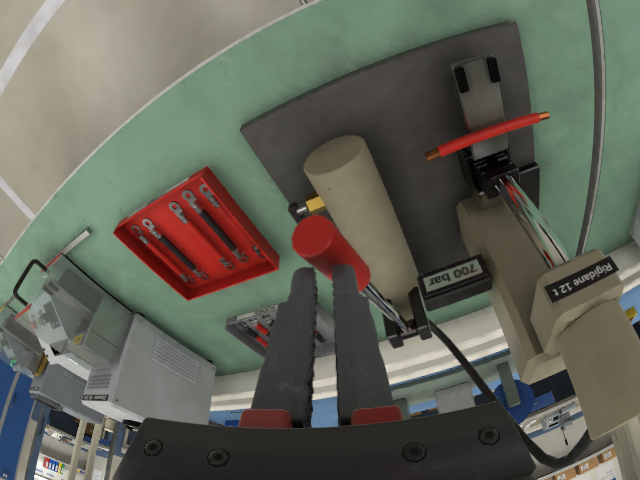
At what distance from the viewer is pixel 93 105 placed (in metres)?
1.06

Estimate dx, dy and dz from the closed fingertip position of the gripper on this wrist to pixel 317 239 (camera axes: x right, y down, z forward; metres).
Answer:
(-0.004, -0.022, -0.013)

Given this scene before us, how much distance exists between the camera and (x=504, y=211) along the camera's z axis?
1.174 feet

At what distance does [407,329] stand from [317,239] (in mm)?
288

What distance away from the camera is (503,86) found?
298mm

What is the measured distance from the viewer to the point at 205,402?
67.7 cm

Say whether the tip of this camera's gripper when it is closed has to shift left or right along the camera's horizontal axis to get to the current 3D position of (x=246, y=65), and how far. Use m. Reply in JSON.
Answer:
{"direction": "left", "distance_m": 0.083}

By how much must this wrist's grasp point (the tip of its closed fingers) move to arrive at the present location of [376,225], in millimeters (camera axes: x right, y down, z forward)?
(61, -38, 182)

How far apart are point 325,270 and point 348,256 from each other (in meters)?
0.01

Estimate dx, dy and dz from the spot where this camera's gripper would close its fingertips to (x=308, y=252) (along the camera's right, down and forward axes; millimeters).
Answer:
(-8, -15, -14)

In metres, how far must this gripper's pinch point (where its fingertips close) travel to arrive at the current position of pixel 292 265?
0.36

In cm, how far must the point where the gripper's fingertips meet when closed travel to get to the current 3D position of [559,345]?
19.9

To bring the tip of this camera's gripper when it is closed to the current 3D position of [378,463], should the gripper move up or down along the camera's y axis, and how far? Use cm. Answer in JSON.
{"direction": "down", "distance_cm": 1.8}

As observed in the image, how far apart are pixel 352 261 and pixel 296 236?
0.04m

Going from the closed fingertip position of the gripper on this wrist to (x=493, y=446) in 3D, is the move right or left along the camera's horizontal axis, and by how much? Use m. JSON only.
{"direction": "right", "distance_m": 0.030}

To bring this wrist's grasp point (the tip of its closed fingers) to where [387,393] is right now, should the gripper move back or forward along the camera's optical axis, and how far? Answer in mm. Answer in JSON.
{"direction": "back", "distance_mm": 92}

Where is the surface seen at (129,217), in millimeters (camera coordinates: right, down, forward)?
(-292, -35, 421)

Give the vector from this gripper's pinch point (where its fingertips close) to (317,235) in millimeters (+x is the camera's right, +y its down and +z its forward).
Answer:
(-4, -24, -12)

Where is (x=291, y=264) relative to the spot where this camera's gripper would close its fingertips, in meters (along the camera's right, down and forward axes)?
(-0.050, 0.019, 0.351)

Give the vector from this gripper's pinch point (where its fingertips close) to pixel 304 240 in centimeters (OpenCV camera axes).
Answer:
(-1.0, -2.1, -1.0)
